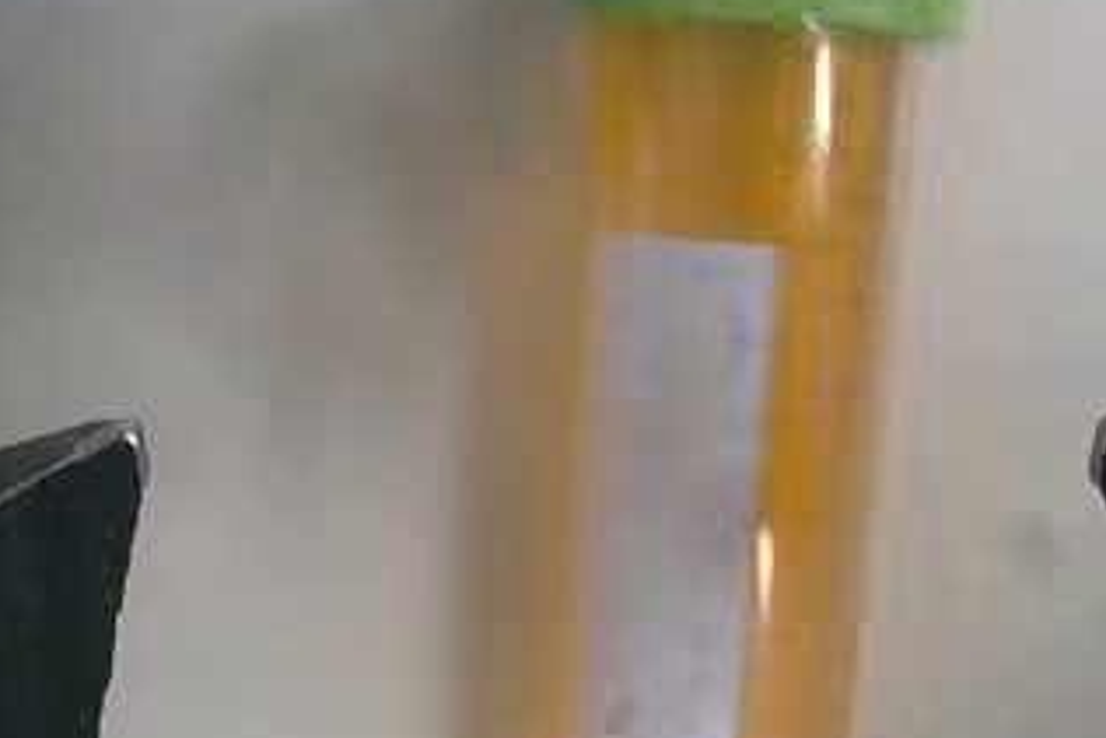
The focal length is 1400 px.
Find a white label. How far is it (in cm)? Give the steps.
Location: (684, 306)
Endpoints: (588, 549), (752, 562)
Size in pixels = sqrt((752 - 588)^2 + (562 - 549)^2) = 165 px
Real size: about 1.5 cm
Depth = focal length * real size / size in pixels = 1400 * 1.5 / 165 = 12.7 cm
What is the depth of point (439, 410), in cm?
14.1
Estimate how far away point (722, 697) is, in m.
0.124
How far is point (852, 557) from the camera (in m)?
0.141
